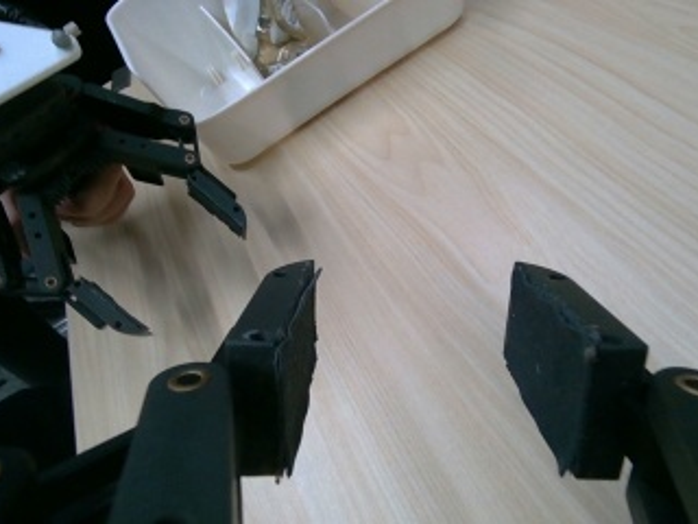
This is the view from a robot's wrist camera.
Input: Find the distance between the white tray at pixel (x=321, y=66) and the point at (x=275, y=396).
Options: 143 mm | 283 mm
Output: 283 mm
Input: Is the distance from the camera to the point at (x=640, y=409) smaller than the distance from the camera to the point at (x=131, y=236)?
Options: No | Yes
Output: Yes
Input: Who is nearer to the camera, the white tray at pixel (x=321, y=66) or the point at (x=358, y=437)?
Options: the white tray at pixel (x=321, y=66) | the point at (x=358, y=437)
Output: the point at (x=358, y=437)
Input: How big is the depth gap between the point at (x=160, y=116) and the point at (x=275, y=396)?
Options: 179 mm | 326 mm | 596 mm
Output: 179 mm
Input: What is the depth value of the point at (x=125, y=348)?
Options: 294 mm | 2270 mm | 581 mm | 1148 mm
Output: 294 mm
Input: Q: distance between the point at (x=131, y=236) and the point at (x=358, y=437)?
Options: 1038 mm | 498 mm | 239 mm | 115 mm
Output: 239 mm
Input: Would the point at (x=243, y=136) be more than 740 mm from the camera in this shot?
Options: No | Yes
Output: No
